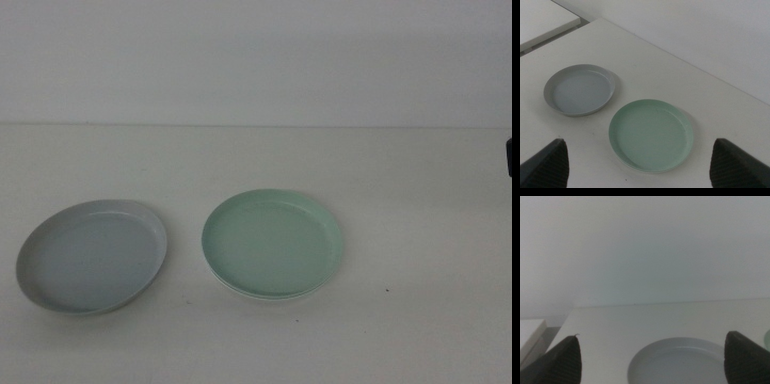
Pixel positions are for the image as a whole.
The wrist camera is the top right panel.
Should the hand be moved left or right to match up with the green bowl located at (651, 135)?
Right.
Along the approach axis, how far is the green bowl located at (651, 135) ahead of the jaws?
370 mm.
